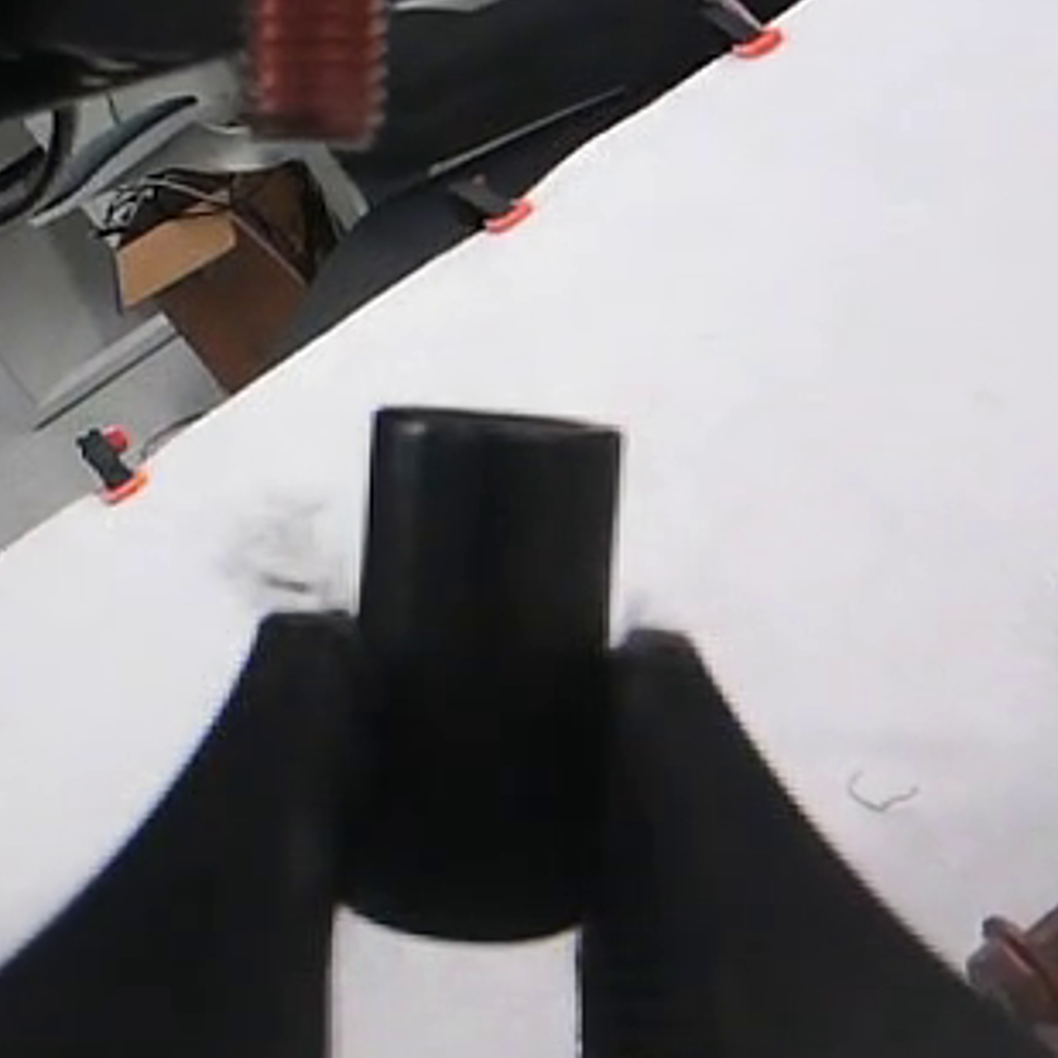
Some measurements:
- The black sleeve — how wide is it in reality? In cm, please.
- 1.6 cm
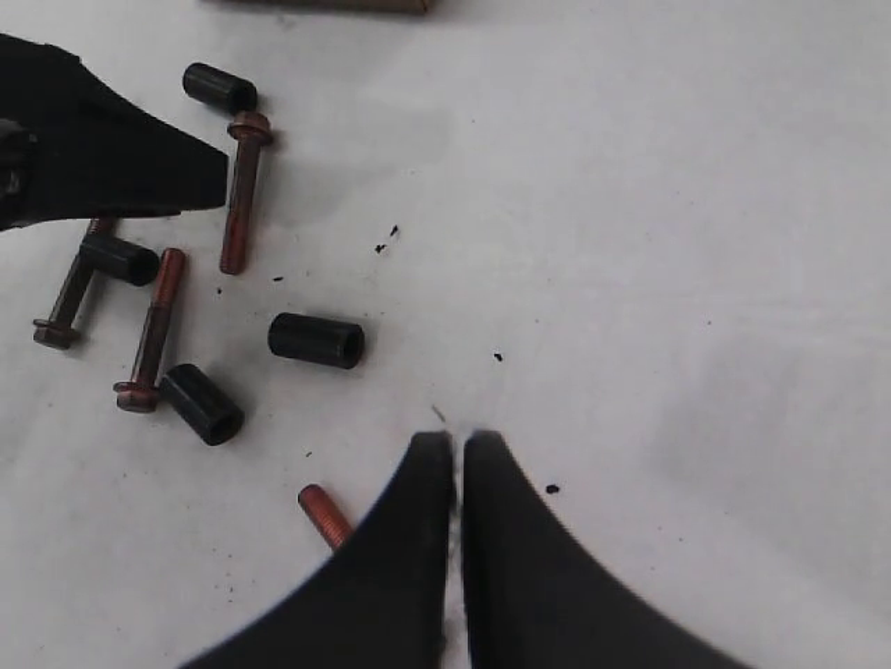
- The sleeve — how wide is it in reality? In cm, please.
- 1.8 cm
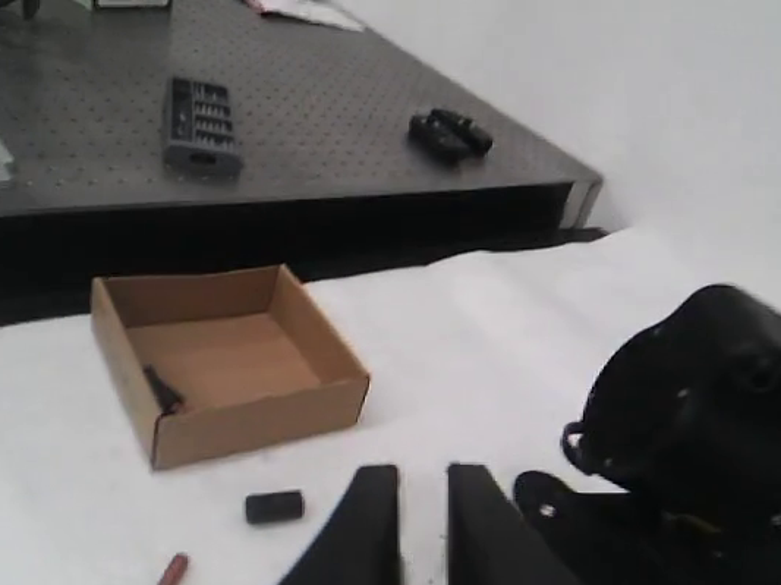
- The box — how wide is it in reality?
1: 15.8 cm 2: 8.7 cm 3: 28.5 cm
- 1: 15.8 cm
